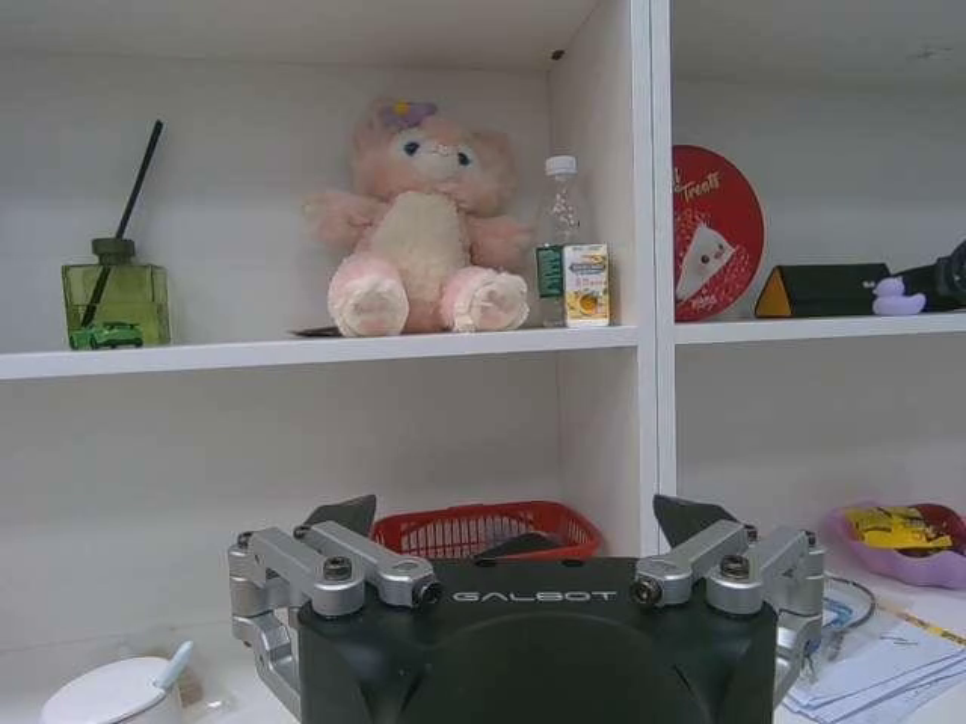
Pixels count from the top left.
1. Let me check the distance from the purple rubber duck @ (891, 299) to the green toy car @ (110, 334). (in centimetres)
roughly 79.9cm
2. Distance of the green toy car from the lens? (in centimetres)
It's roughly 50.0cm from the lens.
